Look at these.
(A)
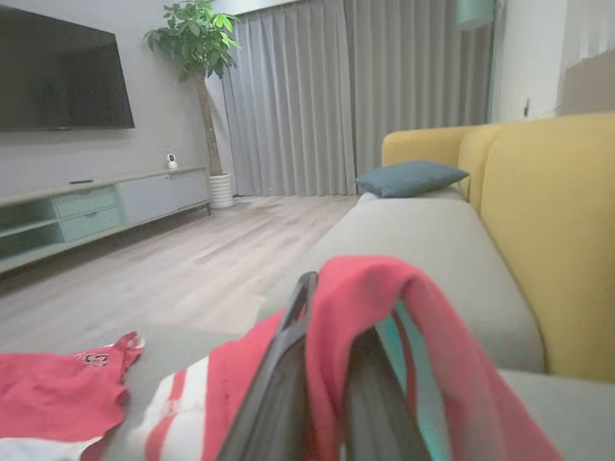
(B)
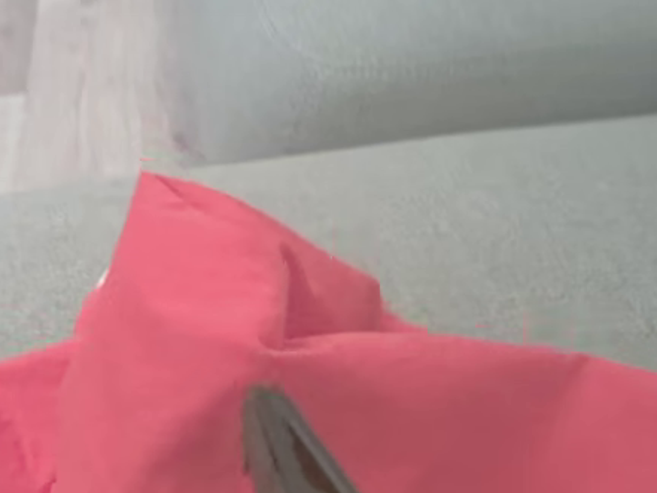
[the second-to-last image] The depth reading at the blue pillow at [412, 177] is one hundred sixty-three centimetres.
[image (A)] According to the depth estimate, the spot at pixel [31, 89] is two hundred eight centimetres from the camera.
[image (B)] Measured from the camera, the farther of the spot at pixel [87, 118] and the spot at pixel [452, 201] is the spot at pixel [87, 118].
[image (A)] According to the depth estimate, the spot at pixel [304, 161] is three hundred ninety-seven centimetres from the camera.
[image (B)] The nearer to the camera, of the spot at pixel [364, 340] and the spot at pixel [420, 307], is the spot at pixel [364, 340].
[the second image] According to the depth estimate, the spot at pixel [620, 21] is sixty-one centimetres from the camera.
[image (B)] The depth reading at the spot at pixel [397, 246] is thirty-six centimetres.
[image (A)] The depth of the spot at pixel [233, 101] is four hundred eleven centimetres.
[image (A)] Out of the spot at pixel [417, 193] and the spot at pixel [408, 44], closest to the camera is the spot at pixel [417, 193].
